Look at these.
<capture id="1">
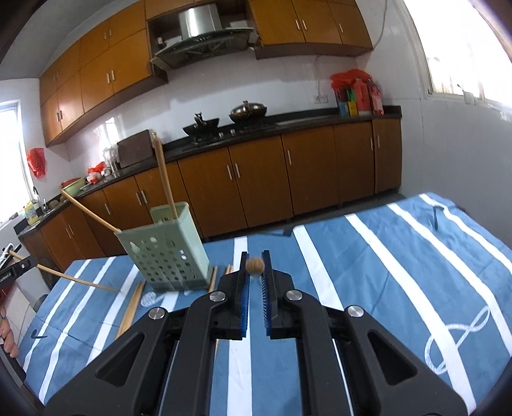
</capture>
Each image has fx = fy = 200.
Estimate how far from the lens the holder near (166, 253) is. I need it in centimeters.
28.4
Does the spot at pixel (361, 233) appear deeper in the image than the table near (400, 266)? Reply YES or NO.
YES
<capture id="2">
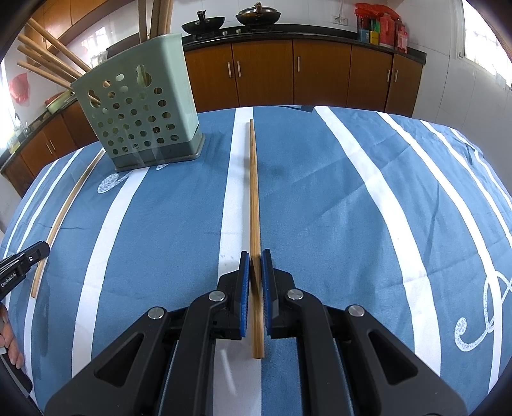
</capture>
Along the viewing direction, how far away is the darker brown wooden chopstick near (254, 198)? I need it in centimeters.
16.4
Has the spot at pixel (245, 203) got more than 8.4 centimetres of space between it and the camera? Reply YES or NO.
YES
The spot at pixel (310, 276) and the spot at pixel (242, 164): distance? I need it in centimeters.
13.0
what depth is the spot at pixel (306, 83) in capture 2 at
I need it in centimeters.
111.0
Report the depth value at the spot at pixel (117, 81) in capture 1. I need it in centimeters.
112.4
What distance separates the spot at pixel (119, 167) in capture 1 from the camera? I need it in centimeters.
173.9
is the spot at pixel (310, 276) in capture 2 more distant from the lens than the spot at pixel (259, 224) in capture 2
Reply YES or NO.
NO
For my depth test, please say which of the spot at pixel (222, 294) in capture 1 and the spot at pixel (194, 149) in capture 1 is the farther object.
spot at pixel (194, 149) in capture 1
